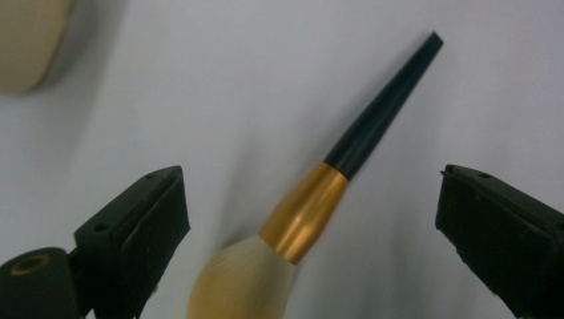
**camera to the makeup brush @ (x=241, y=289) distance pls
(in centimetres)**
11.7 centimetres

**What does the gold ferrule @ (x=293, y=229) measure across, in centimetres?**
2.2 centimetres

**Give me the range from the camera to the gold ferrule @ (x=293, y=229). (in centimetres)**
12.9 centimetres

